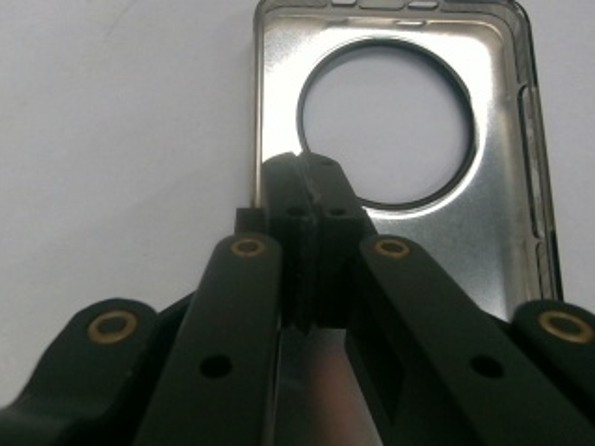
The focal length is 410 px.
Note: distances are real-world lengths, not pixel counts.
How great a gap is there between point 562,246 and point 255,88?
9.9 cm

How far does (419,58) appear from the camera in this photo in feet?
0.417

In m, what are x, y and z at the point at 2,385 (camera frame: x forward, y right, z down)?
(0.094, -0.073, 0.040)

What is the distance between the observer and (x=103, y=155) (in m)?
0.109

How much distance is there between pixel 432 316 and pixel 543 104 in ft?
0.326

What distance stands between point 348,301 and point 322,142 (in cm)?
5.0

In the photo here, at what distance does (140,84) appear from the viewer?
11.4 cm

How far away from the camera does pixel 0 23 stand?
112 mm

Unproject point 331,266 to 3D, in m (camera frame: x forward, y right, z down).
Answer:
(0.086, 0.007, 0.009)

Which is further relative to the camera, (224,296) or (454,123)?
(454,123)

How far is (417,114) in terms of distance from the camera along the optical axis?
0.403 feet

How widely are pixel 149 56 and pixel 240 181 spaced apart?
4.7 centimetres

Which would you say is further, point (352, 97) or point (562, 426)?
point (352, 97)

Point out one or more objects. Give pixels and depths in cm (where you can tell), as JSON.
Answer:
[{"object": "white table", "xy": [43, 140], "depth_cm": 10.7}, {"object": "clear phone case", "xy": [434, 223]}]

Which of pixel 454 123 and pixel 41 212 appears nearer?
pixel 41 212

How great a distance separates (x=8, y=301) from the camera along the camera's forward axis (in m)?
0.098

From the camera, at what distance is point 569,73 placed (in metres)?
0.132

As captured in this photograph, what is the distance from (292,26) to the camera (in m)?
0.124
